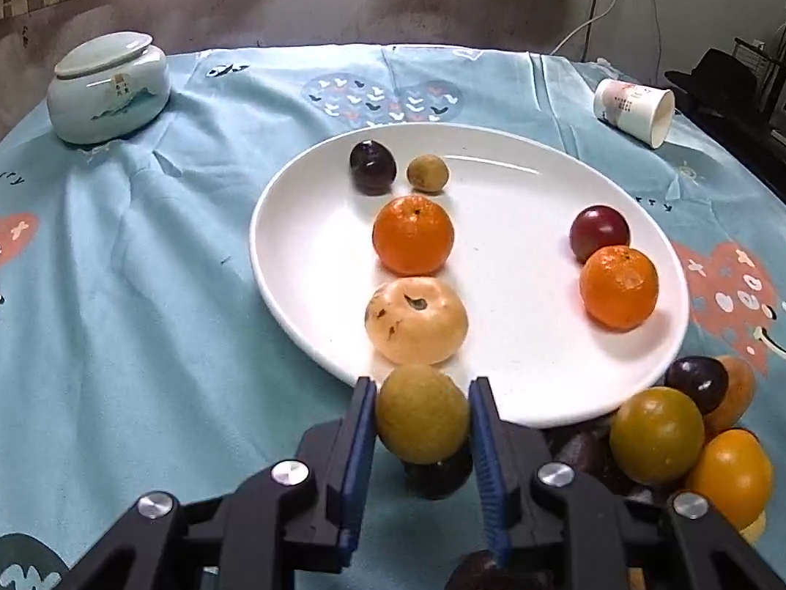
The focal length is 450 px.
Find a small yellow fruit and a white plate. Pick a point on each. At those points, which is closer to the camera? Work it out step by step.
Small yellow fruit: at (422, 412), depth ≈ 10.5 cm
White plate: at (512, 197), depth ≈ 32.4 cm
Comparison: 10.5 < 32.4
Answer: small yellow fruit
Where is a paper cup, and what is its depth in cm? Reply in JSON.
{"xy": [642, 111], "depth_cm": 42.6}
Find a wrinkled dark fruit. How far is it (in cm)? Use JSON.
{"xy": [434, 481], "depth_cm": 15.9}
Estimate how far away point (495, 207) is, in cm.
31.2
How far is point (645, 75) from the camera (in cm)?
114.7
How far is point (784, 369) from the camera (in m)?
0.23
